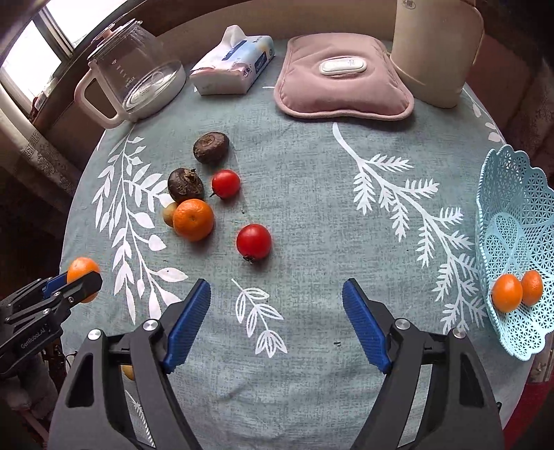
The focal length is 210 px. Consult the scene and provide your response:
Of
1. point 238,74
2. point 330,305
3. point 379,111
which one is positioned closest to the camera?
point 330,305

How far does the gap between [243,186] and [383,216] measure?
139 millimetres

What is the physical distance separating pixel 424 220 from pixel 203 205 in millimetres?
205

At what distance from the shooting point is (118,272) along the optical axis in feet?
0.69

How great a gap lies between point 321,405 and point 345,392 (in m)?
0.02

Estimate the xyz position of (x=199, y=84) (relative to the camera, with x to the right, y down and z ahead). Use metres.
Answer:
(-0.117, -0.222, 0.263)

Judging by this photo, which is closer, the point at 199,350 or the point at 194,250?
the point at 199,350

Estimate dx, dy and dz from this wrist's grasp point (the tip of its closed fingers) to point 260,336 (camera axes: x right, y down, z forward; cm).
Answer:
(-1.3, 5.5, 3.4)

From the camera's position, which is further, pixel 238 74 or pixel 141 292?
pixel 238 74

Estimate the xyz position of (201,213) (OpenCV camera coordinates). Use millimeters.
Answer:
(-65, -13, 182)

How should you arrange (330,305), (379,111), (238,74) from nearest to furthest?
(330,305) < (379,111) < (238,74)

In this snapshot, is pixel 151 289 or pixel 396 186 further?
pixel 151 289

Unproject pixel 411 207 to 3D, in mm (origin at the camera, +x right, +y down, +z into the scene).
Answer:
(127, -18, 169)

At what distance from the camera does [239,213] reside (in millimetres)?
204

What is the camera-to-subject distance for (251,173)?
21.5cm

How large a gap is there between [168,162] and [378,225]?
0.843 ft

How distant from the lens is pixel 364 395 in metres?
0.13

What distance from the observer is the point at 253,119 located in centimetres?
23.6

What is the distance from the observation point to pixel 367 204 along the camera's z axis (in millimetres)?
178

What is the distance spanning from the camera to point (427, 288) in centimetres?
14.5

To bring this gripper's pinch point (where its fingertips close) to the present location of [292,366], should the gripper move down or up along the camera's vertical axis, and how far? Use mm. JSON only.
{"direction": "down", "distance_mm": 80}

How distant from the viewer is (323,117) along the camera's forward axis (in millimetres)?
210

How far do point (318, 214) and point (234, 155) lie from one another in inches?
4.58

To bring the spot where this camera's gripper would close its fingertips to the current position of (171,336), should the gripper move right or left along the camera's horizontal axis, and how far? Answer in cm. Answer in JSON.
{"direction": "left", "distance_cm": 4.2}

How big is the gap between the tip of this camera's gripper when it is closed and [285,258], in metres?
0.05

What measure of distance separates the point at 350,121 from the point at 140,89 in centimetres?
42.0

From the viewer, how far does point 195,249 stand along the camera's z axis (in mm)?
202
